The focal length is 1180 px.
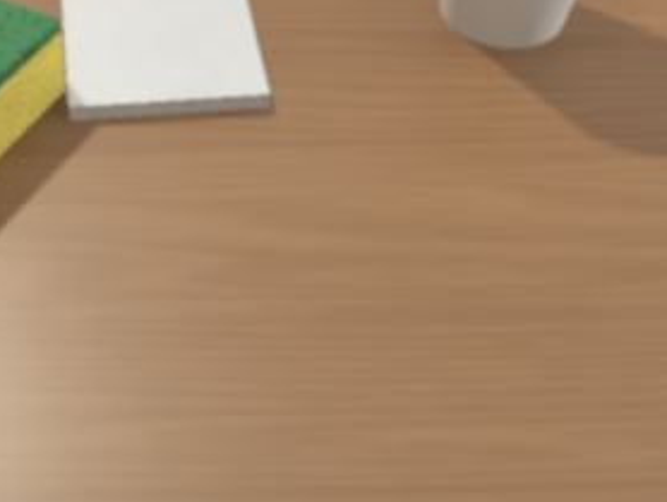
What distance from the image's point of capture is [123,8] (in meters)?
0.503

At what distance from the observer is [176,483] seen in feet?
1.148

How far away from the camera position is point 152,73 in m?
0.473

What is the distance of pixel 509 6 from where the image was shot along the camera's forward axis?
49.9 centimetres
